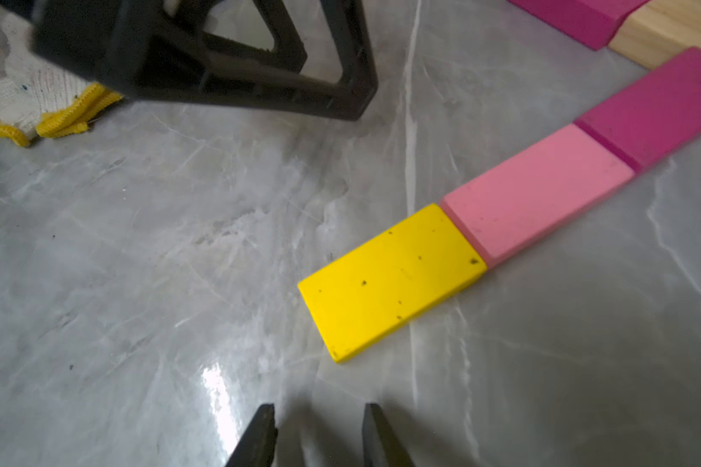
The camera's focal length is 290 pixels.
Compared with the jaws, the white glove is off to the left.
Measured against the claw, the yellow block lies right.
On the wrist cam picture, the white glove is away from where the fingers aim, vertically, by 8.7 cm up.
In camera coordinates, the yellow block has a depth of 10.1 cm.
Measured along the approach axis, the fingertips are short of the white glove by 14.2 cm.
